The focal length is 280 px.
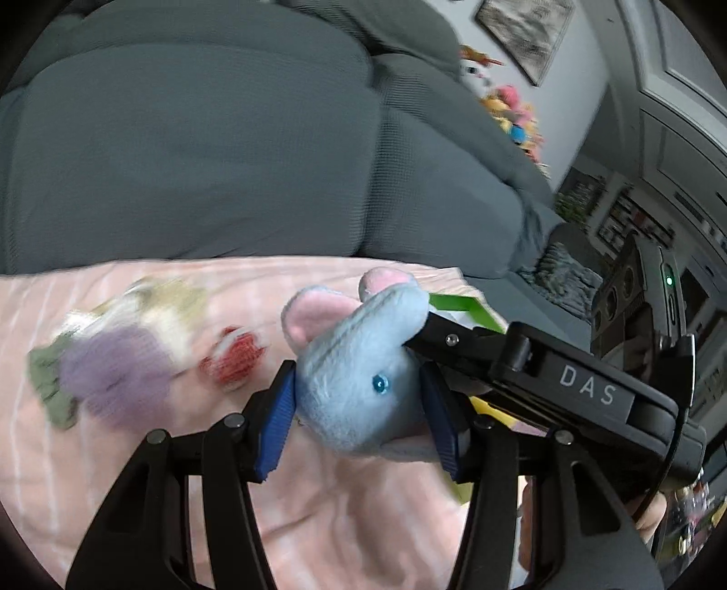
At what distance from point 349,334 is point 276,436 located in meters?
0.05

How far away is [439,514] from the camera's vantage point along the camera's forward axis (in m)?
0.21

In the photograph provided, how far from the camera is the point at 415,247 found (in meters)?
0.61

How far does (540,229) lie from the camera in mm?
957

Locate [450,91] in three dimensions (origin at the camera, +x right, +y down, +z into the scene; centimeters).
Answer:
(24.7, -58.5, 59.9)

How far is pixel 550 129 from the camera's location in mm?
1133

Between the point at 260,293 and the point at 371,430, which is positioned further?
the point at 260,293

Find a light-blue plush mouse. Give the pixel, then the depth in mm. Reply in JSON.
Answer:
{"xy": [359, 386], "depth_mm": 106}

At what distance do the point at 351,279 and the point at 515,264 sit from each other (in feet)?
2.84

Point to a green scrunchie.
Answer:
(48, 386)

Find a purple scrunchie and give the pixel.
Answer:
(114,372)

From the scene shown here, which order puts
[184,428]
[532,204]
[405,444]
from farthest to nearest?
[532,204] > [184,428] > [405,444]

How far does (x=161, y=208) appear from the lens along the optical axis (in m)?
0.28

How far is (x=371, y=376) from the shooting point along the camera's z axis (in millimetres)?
107

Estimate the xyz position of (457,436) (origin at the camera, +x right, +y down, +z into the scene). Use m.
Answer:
(0.028, 0.041, 0.071)

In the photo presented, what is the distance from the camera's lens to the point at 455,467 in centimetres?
6.5

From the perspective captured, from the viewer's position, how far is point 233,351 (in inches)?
9.71

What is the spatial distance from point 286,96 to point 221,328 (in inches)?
13.30

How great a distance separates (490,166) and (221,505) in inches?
41.01

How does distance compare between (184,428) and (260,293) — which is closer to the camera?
(184,428)
